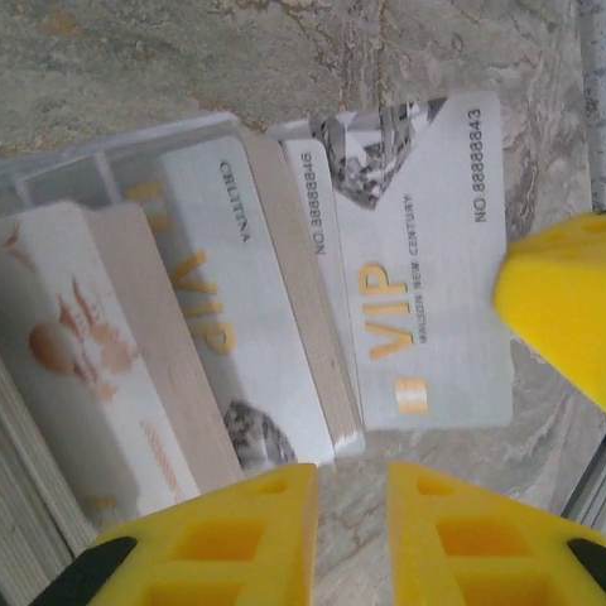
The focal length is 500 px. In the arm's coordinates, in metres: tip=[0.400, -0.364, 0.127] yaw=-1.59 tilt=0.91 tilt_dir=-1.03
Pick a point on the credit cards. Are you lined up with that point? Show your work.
Credit cards: pixel (231, 304)
Where the gripper would land if it went straight down: (220, 443)
Gap right in the picture ≈ 0.000 m
Gap up in the picture ≈ 0.034 m
Picture right, in the arm's axes = (cos(yaw), sin(yaw)) = (cos(-1.59), sin(-1.59)) = (-0.019, -1.000)
Picture up, in the arm's axes = (-sin(yaw), cos(yaw)) = (1.000, -0.019)
Move = gap right × picture right + gap up × picture up = 0.000 × (-0.019, -1.000) + 0.034 × (1.000, -0.019) = (0.034, -0.001) m
New position = tip + move = (0.400, -0.364) + (0.034, -0.001) = (0.434, -0.365) m
Distance to move = √(0.034² + (-0.001)²) = 0.034 m
Lined up (within 0.02 m)? 0.034 ≥ 0.02, so no
